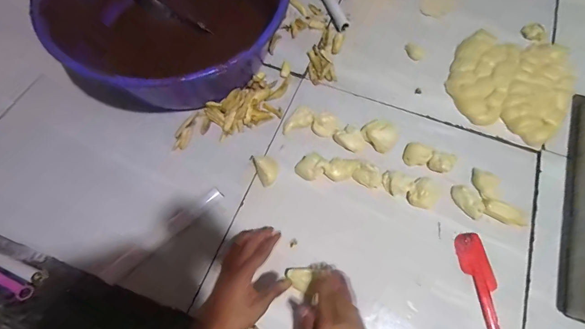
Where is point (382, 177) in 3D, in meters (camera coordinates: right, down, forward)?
(0.166, 0.025, 0.550)

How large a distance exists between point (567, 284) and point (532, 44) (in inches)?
20.47

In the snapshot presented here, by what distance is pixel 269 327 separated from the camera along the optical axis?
1.476 feet

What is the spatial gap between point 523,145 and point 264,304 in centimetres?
56.7

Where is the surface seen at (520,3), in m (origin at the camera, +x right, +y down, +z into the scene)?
(0.562, -0.395, 0.740)

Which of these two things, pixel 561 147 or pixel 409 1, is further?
pixel 409 1

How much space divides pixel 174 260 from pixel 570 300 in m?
0.656

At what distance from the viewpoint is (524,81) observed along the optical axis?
601mm

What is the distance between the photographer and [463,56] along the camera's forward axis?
25.35 inches

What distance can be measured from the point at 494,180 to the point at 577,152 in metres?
0.195

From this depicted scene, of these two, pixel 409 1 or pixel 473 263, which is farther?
pixel 409 1

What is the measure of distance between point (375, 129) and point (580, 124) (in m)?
0.419

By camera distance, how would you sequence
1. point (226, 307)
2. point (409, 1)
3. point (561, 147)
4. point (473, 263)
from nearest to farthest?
point (226, 307) → point (473, 263) → point (561, 147) → point (409, 1)

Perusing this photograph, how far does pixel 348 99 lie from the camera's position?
636 millimetres

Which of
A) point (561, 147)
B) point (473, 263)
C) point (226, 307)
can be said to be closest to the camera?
point (226, 307)

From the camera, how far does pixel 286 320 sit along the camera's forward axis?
455 mm

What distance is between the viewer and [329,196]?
51.3cm

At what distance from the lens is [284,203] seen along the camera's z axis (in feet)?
1.720

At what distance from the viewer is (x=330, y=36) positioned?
0.693m

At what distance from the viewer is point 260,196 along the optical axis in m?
0.542

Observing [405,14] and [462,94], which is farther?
[405,14]

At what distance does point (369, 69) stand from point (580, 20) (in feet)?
1.615

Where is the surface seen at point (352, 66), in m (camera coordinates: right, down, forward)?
(0.171, -0.274, 0.867)
